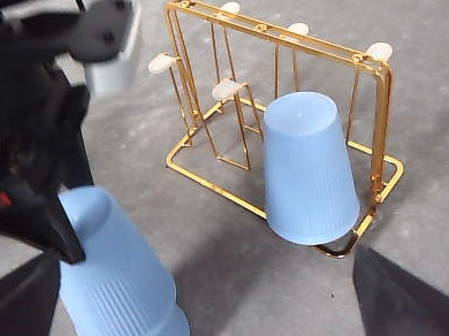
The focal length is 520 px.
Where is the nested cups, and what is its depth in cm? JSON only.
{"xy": [116, 285], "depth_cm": 35.5}
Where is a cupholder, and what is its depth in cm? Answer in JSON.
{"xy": [278, 33], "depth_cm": 43.3}
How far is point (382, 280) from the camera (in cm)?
10.3
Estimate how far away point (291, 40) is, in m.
0.41
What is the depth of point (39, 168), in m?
0.29
